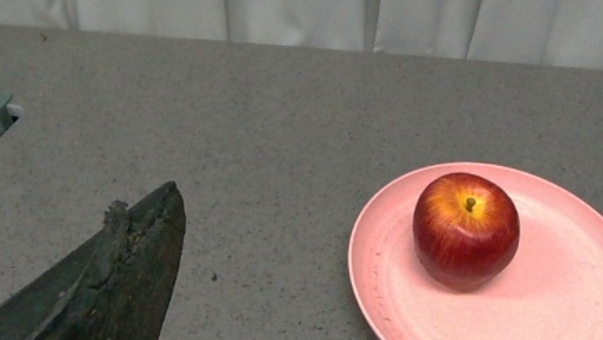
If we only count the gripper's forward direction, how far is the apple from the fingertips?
213 millimeters.
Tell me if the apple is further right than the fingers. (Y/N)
Y.
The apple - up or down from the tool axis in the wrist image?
Down.
